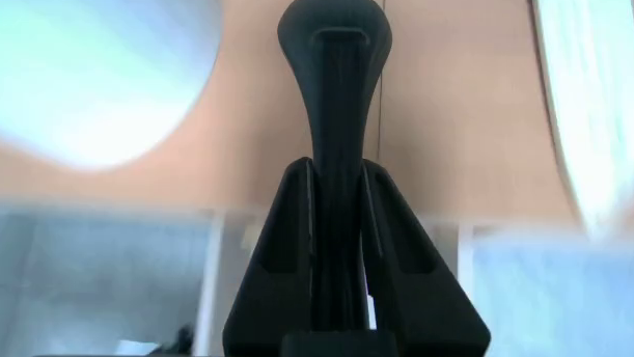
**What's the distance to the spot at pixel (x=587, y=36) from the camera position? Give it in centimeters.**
19.4

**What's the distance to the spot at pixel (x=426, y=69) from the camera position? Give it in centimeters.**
20.8

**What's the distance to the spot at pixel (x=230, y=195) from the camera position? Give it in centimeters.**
20.5

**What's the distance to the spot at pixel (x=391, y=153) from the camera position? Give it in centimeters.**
19.7

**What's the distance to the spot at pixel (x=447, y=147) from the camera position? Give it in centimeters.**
19.3

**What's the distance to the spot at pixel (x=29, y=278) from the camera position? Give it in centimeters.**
104.7

